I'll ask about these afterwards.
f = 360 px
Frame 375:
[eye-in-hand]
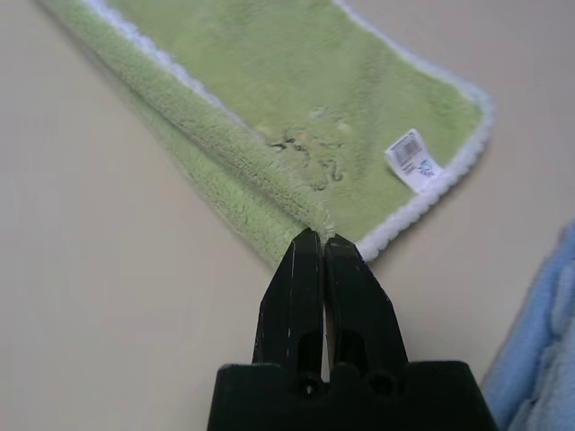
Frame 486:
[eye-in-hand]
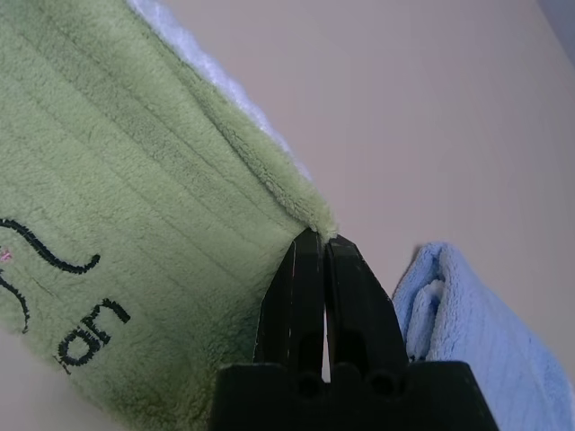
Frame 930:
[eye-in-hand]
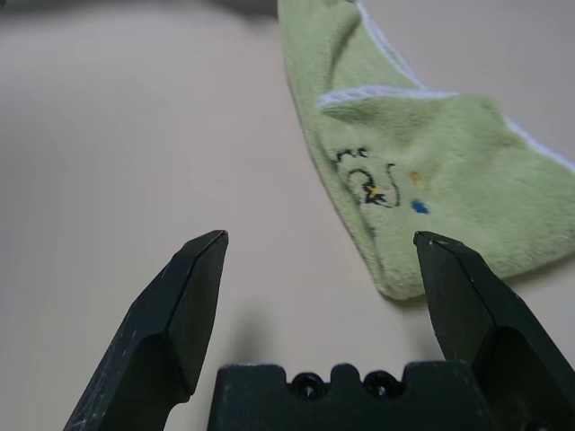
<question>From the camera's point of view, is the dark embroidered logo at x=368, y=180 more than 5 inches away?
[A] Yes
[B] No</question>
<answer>[A]</answer>
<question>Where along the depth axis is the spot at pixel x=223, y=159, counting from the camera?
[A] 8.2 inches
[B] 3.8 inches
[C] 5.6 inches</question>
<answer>[A]</answer>
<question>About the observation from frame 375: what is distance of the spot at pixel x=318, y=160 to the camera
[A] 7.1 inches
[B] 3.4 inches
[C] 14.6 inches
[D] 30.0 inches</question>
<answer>[A]</answer>
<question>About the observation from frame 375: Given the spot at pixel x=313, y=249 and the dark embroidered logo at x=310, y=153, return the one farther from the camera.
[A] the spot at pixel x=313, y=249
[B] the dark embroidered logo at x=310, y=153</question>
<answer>[B]</answer>
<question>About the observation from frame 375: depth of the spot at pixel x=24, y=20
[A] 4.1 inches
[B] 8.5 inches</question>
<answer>[B]</answer>
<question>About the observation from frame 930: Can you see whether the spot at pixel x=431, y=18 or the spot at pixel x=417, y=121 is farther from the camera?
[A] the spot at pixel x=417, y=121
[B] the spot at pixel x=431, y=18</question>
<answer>[B]</answer>
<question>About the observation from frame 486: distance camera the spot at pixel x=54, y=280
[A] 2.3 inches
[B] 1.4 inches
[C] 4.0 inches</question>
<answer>[C]</answer>
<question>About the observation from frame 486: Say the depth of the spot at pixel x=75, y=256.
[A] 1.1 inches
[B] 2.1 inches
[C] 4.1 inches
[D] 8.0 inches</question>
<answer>[C]</answer>
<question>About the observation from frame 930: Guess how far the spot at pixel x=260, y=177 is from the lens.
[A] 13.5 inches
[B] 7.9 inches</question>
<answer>[B]</answer>
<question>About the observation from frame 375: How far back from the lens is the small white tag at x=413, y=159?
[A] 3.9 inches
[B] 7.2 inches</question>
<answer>[B]</answer>
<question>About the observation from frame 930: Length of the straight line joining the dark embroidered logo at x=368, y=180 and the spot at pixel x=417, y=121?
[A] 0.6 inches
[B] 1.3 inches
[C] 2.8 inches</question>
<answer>[C]</answer>
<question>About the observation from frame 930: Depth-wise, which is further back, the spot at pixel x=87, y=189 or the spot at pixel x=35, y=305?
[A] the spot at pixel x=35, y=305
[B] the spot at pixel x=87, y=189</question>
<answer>[B]</answer>
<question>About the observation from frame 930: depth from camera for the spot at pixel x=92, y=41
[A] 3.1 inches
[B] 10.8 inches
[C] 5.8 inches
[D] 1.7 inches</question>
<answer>[B]</answer>
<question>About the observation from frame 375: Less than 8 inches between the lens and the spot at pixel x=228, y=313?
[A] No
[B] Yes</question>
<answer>[B]</answer>
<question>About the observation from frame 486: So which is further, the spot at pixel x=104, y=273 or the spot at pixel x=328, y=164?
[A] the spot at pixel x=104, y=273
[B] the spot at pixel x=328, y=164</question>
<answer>[B]</answer>
